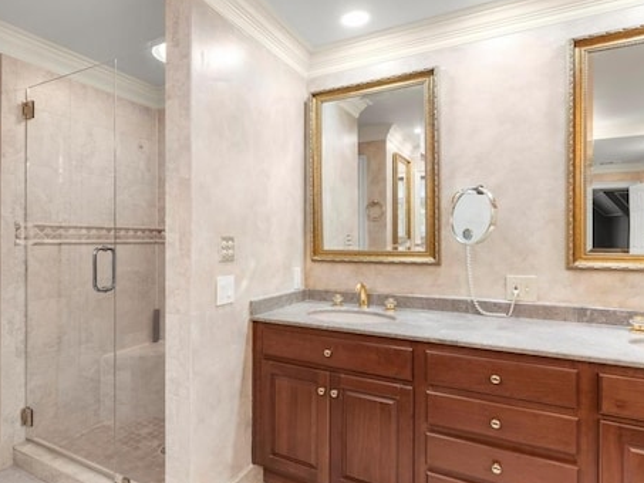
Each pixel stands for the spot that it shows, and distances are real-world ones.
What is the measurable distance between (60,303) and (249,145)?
163cm

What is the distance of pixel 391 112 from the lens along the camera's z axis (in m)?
2.48

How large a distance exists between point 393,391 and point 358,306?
677 mm

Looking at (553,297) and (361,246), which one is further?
(361,246)

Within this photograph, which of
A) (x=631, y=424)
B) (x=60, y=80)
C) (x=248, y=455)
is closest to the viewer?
(x=631, y=424)

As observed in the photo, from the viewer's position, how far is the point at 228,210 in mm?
1907

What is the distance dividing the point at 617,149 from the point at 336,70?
149cm

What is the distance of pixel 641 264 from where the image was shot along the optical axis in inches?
79.3

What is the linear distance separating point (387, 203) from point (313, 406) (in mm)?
1197

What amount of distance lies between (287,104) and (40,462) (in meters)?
2.41

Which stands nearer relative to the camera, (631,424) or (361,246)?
(631,424)

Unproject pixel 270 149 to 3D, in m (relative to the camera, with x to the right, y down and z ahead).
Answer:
(-0.29, -0.50, 2.27)

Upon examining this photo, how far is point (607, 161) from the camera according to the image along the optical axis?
2079mm

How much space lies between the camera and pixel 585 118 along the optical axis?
209cm

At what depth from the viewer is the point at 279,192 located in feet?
7.73

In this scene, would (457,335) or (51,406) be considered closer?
(457,335)

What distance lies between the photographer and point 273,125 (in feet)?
7.55

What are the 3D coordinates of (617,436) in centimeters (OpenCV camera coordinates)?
(98, 66, 151)

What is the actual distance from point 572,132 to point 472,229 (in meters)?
0.61

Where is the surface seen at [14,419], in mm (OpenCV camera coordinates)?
(-1766, 1025, 2191)

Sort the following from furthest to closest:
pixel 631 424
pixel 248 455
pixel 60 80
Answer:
pixel 60 80
pixel 248 455
pixel 631 424

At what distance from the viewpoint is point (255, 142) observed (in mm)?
2130

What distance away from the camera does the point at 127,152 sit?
8.77 feet
